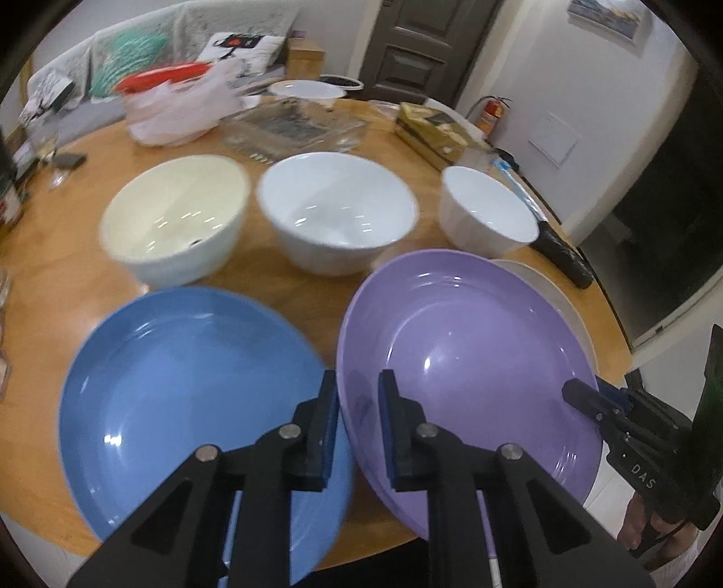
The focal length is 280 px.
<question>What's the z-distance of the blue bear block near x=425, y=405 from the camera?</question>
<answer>There isn't a blue bear block in this view.</answer>
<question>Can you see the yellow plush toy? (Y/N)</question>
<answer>N</answer>
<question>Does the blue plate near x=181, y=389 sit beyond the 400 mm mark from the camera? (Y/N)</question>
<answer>N</answer>
